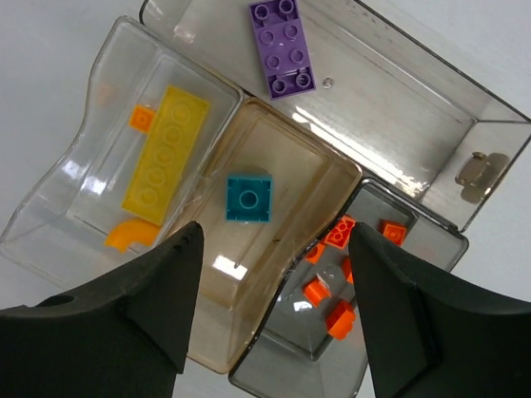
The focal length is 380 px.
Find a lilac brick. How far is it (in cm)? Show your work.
Position in the image: (274, 17)
Endpoints: (259, 52), (304, 41)
Span in the image = sqrt((304 - 259)^2 + (52 - 41)^2) = 46 px
True span: about 3.0 cm
Depth = focal length * true span / span in the image = 380 * 3.0 / 46 = 24.8 cm
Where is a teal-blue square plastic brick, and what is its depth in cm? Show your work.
Position in the image: (249, 191)
Endpoints: (248, 221), (249, 175)
Span in the image = sqrt((249 - 248)^2 + (221 - 175)^2) = 46 px
True span: about 3.3 cm
Depth = focal length * true span / span in the image = 380 * 3.3 / 46 = 27.3 cm
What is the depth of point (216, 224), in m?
0.285
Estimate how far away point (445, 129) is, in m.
0.278
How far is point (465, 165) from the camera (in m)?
0.256
